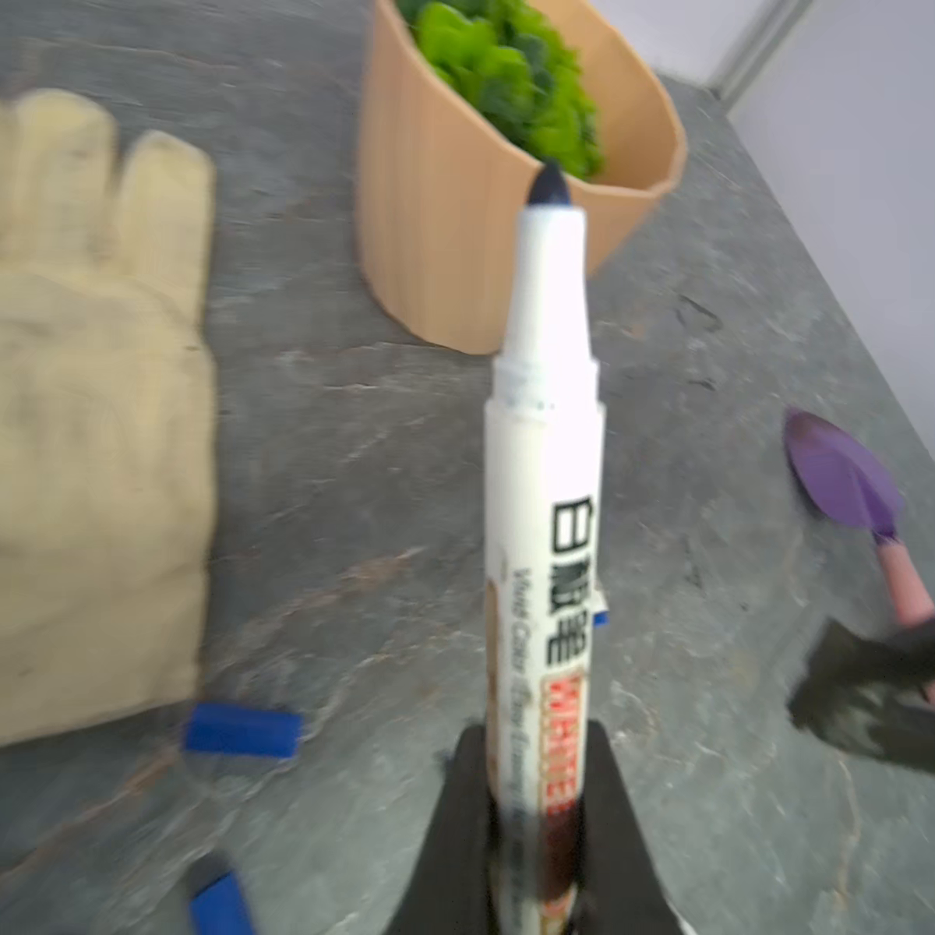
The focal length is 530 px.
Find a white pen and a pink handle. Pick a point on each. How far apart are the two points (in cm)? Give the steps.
White pen: pixel (544, 411), depth ≈ 5.4 cm
Pink handle: pixel (912, 595), depth ≈ 34.5 cm
Offset across the image ≈ 26.9 cm
Depth offset = 34.5 - 5.4 = 29.1 cm
Straight-line distance = √(offset across the image² + depth offset²) = √(26.9² + 29.1²) = 39.6 cm
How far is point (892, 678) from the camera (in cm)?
9.5
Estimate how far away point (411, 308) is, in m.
0.257
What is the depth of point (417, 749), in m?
0.201
